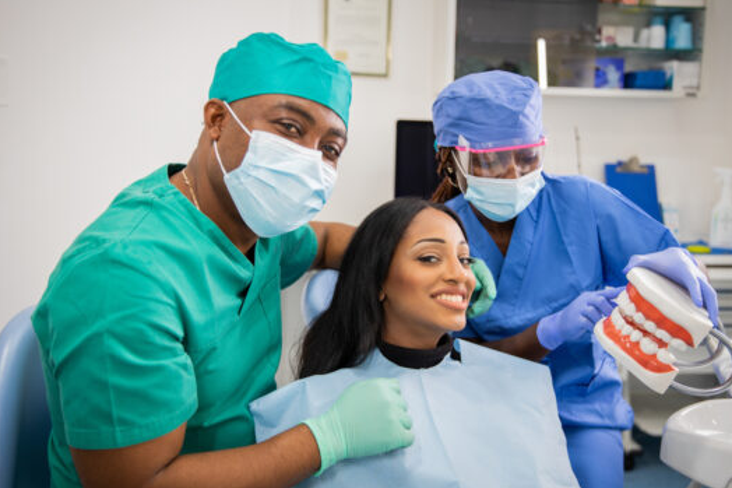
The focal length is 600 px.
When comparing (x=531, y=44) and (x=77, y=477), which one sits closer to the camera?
(x=77, y=477)

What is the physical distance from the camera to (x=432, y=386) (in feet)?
4.10

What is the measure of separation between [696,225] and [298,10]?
2.55m

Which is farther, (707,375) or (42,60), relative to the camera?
(707,375)

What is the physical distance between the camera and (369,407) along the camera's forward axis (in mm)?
1048

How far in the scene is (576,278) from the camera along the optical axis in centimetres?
146

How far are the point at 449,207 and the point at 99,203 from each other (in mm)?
1868

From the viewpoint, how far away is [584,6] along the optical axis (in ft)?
9.98

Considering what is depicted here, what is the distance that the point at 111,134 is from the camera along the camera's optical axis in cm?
270

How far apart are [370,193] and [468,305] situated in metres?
1.88

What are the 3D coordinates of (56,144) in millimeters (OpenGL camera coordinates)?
(-1356, 435, -2654)

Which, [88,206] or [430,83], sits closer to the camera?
[88,206]

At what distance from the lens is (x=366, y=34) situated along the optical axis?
309 cm

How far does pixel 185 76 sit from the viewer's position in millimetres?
2715

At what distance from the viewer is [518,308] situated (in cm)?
148

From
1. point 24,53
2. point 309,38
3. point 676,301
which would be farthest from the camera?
point 309,38

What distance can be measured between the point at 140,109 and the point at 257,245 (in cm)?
174

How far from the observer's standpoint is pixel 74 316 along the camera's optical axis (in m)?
0.86

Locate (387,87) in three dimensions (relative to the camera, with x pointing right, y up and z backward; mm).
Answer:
(116, 832, -3167)

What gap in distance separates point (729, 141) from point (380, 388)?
3231mm

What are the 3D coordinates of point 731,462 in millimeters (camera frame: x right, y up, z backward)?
(692, -413, -1111)

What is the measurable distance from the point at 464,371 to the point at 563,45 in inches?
92.3

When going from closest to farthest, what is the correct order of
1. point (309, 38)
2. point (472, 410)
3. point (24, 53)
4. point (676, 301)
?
point (676, 301) → point (472, 410) → point (24, 53) → point (309, 38)
